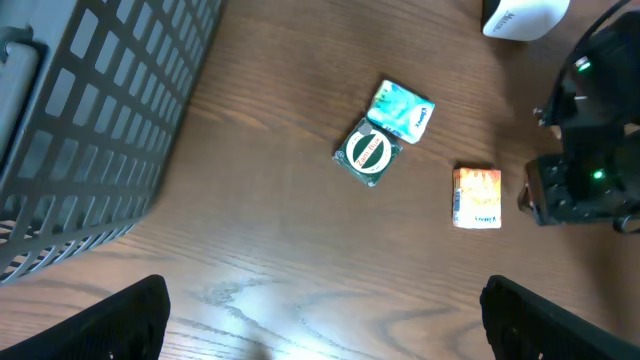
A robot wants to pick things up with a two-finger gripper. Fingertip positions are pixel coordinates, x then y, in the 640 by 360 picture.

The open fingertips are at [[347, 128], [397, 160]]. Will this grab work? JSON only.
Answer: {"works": true}

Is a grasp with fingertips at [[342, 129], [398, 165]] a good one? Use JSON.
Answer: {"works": true}

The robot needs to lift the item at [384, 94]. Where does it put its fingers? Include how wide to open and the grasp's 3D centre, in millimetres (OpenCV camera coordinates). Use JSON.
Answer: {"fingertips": [[352, 116], [406, 153]], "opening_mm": 85, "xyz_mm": [75, -59, 423]}

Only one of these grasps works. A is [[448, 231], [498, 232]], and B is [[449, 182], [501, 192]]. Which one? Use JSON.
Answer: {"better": "B", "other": "slips"}

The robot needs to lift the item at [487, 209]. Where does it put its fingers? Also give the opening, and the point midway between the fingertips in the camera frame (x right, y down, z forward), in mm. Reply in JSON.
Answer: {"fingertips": [[442, 177], [506, 180]], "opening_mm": 89, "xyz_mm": [204, -2, 432]}

